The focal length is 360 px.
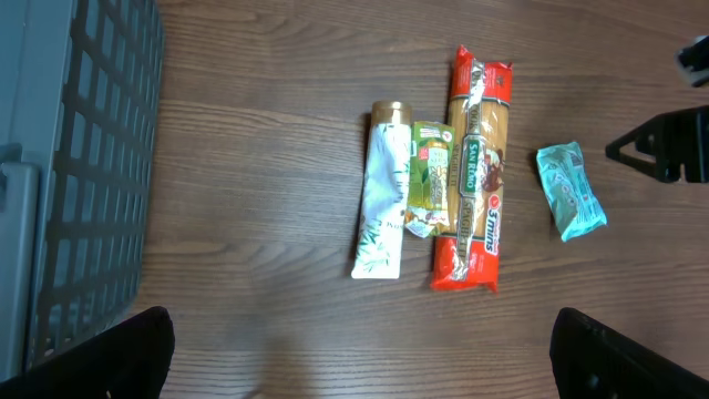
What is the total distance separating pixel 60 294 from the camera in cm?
19.5

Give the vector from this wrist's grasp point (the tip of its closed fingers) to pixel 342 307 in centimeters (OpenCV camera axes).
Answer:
(-1.5, 9.7, 34.5)

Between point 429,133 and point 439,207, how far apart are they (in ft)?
0.30

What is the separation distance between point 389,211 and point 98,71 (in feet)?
0.95

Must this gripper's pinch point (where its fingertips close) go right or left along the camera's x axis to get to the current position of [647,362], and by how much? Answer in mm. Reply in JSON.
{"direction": "right", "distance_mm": 54}

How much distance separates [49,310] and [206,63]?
0.33m

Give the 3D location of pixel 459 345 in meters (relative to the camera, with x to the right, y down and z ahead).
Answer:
(0.135, 0.189, 0.468)

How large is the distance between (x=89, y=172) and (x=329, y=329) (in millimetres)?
307

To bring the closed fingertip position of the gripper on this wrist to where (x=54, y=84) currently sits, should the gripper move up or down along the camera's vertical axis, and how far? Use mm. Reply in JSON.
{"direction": "up", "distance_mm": 88}

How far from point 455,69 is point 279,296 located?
1.211 ft

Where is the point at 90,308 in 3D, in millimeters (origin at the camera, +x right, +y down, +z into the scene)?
(-179, 73, 239)

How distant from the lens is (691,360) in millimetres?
542

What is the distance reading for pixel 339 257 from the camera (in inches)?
17.49

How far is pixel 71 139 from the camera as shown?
19.1 centimetres

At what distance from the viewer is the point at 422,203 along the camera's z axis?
1.409 feet

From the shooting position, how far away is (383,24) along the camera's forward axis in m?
0.48

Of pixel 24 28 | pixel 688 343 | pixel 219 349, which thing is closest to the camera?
pixel 24 28

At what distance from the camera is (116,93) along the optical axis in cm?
25.4

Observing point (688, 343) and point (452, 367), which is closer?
point (452, 367)

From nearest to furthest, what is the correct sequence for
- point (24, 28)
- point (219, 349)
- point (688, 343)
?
point (24, 28) < point (219, 349) < point (688, 343)

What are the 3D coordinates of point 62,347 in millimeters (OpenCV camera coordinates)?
(-169, 85, 205)

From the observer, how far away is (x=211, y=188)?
41.9 centimetres

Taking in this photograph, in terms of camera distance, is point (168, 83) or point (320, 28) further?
point (320, 28)

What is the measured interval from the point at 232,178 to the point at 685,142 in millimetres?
457

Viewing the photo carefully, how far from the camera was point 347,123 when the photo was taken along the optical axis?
0.46m

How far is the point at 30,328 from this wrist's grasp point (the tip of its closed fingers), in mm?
168

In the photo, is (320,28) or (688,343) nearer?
(320,28)
